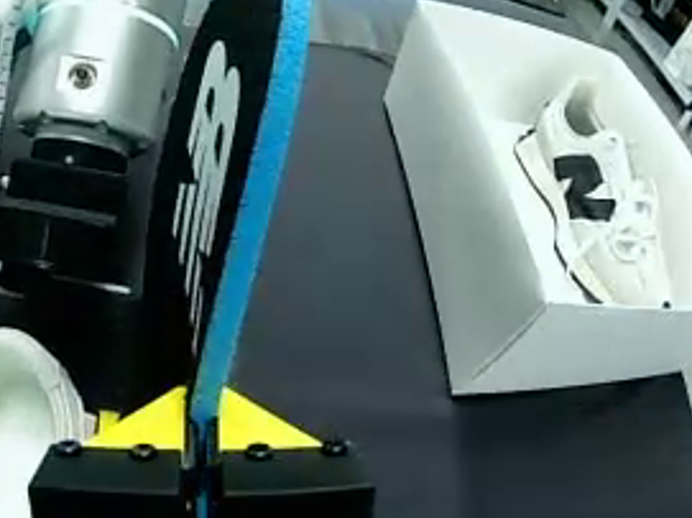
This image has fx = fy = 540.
**Question:** Compare the depth of the spot at pixel (151, 95) and the spot at pixel (652, 271); which is closer to the camera?
**Answer:** spot at pixel (151, 95)

**Question:** Compare the depth of the spot at pixel (547, 424) and the spot at pixel (644, 75); which is closer to the camera?
**Answer:** spot at pixel (547, 424)

**Question:** What's the camera's distance to the spot at pixel (412, 333), in centimeters? No need to be exact. Leave out the unit.
**Answer:** 45

**Question:** In this image, is the spot at pixel (504, 384) over 20 cm away from the camera?
**Answer:** yes

**Question:** Compute the depth of the spot at pixel (481, 452) in camera coordinates. In centimeters, please. No need to be exact. Leave out the unit.
**Answer:** 40

**Question:** distance the spot at pixel (644, 75) and the spot at pixel (504, 384)
In centimeters, please. No need to be exact. Leave out the unit.
**Answer:** 343

